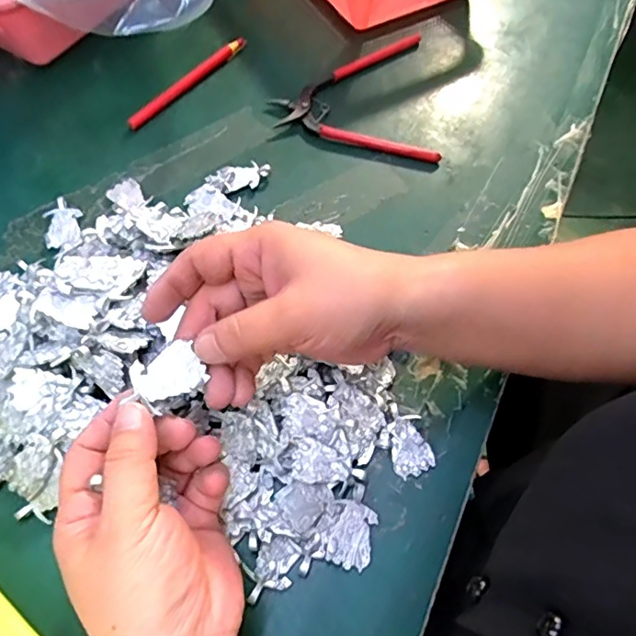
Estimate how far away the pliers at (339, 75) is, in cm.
45.9
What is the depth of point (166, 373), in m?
0.25
